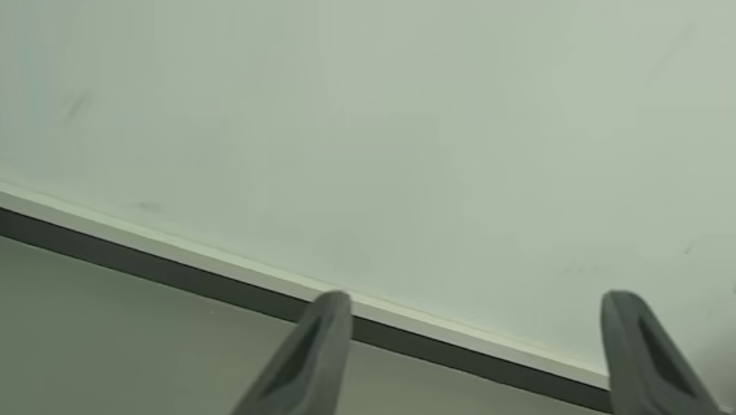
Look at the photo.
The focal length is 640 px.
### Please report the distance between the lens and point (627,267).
28.3in

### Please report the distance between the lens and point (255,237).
29.9in

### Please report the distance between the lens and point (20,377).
25.3in

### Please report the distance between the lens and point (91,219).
30.0in

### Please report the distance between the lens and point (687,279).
28.2in

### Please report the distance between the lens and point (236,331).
30.6in

